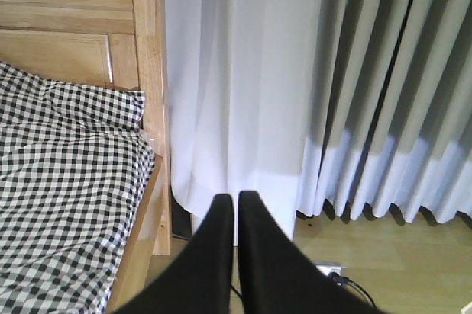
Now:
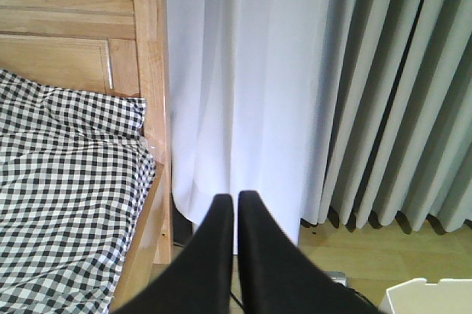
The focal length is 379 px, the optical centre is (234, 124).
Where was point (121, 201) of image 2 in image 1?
[121, 189]
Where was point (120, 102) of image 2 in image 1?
[120, 95]
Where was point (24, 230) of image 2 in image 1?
[29, 216]
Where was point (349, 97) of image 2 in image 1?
[343, 92]
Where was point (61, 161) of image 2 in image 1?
[64, 151]
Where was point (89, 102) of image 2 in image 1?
[90, 95]
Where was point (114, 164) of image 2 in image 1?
[115, 154]
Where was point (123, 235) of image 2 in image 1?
[124, 220]
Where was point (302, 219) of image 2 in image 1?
[298, 211]
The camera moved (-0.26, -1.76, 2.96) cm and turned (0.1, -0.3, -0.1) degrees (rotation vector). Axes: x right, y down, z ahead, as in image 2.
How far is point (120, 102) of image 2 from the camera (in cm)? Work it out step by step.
In image 1: (120, 95)
Lens distortion: small
With the camera's turn undone = (120, 95) rotated by (-0.1, 0.3, 0.1) degrees = (122, 96)
Parallax in y = 96 - 102 = -6 px, too small to triangulate
Depth: about 93.8 cm
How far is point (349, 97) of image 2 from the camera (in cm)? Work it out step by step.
In image 1: (343, 92)
Lens distortion: small
With the camera's turn undone = (343, 92) rotated by (-0.1, 0.3, 0.1) degrees = (345, 93)
Parallax in x = 345 - 349 = -4 px, too small to triangulate
Depth: about 115.0 cm
